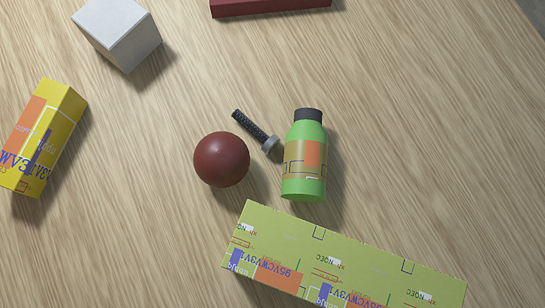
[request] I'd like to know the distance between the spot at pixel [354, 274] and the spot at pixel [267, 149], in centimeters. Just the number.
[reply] 16
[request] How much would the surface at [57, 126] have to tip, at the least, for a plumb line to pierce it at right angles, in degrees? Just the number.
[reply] 90
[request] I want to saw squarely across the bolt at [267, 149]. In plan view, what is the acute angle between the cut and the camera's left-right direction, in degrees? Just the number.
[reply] 48
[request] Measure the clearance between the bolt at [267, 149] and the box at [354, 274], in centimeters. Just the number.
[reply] 6
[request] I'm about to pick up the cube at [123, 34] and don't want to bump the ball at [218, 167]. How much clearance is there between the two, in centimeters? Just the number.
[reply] 13
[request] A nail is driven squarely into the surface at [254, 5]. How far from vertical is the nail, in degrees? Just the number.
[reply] 90
